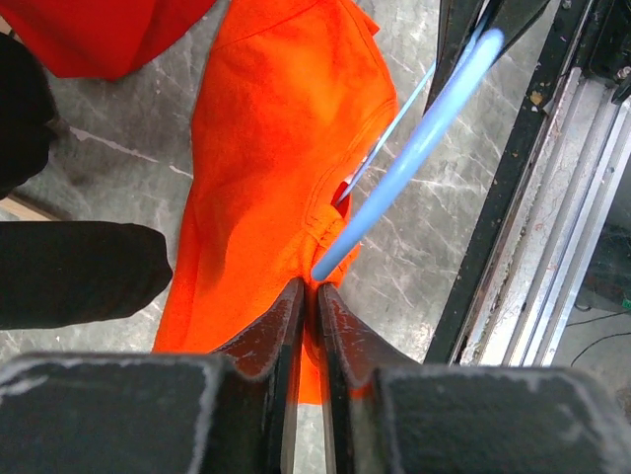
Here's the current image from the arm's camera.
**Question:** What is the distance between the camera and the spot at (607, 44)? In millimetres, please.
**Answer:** 402 millimetres.

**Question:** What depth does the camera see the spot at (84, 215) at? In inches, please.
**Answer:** 15.6 inches.

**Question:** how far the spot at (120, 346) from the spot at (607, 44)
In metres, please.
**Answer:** 0.595 metres.

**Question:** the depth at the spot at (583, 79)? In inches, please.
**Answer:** 16.2 inches.

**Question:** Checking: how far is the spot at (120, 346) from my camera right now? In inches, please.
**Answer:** 15.4 inches.

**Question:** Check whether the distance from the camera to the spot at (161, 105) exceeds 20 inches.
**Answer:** Nope.

